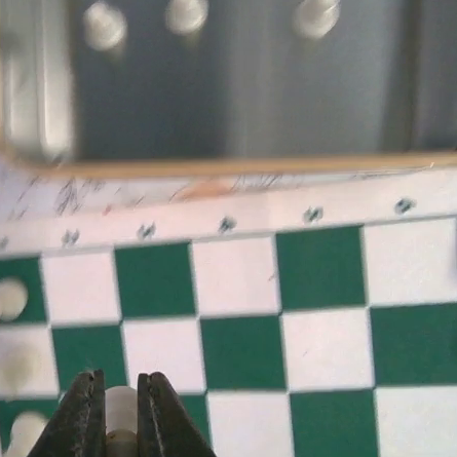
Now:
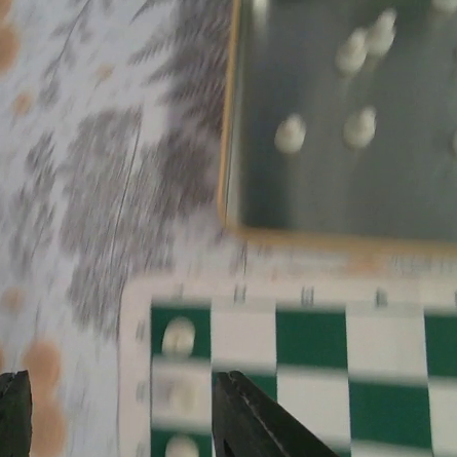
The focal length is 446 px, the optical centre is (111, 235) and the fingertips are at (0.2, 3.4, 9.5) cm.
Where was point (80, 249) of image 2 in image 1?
out of view
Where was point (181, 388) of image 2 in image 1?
[19, 351]
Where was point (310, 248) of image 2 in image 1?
[145, 175]
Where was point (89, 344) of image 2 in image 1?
out of view
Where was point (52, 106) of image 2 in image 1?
out of view
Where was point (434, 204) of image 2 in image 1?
[278, 104]
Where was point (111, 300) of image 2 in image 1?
out of view
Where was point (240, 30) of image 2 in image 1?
out of view
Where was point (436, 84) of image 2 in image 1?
out of view
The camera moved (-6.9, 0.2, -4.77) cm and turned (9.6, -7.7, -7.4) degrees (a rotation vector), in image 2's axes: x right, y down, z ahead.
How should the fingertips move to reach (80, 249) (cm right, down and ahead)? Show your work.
In image 1: out of view, so can't triangulate
Depth ≈ 30.3 cm
Right of the camera = (x - centre x) × depth / focal length = (80 - 111) × 30.3 / 446 = -2.1 cm
Down from the camera = (y - centre y) × depth / focal length = (249 - 235) × 30.3 / 446 = 1.0 cm
Offset = (right, down, depth) - fingertips = (-2.1, 1.0, 30.3) - (0.2, 3.4, 9.5) = (-2.3, -2.4, 20.8) cm
Would the fingertips close on that exact spot? no
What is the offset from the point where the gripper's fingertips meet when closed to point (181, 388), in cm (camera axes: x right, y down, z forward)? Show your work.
In image 1: (19, 351)
Lens distortion: small
Without the rotation = (19, 351) rotated by (-9.6, 7.7, 7.4) degrees = (57, 422)
Parallax in x = 57 - 181 = -124 px
Pixels from centre = 57 - 111 = -54 px
Depth = (focal length × move right - pixels from centre × move ahead) / parallax = (446 × (-6.9) - (-54) × (-4.77)) / (-124) = (-3077.4 - 257.58) / (-124) = -3334.98 / (-124) = 26.9 cm
Right of the camera = (x - centre x) × depth / focal length = (181 - 111) × 26.9 / 446 = 4.2 cm
Down from the camera = (y - centre y) × depth / focal length = (388 - 235) × 26.9 / 446 = 9.2 cm
Offset = (right, down, depth) - fingertips = (4.2, 9.2, 26.9) - (0.2, 3.4, 9.5) = (4.0, 5.8, 17.4) cm
Would the fingertips close on that exact spot? no
